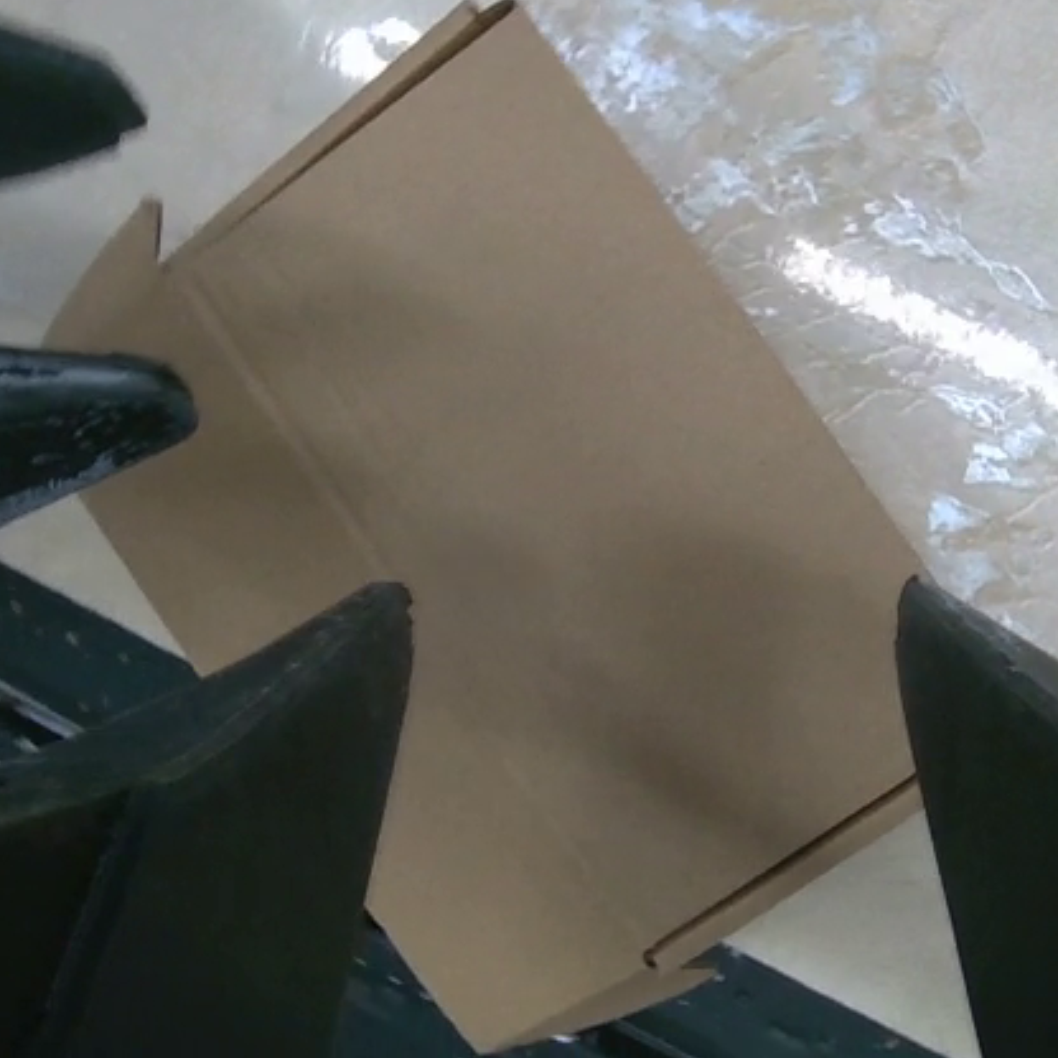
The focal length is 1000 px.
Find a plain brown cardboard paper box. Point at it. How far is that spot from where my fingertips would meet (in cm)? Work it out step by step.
Where the fingertips would meet: at (651, 604), depth ≈ 14.9 cm
Plain brown cardboard paper box: at (479, 380), depth ≈ 20.1 cm
Ahead = object depth - fingertip depth = 20.1 - 14.9 = 5.2 cm
Right of the fingertips ≈ -3.5 cm
Down from the fingertips ≈ -3.9 cm
Distance = √(ahead² + right² + down²) = √(5.2² + (-3.5)² + (-3.9)²) = 7.4 cm
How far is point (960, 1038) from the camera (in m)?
0.250
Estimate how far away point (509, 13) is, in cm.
19.9
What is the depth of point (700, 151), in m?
0.246
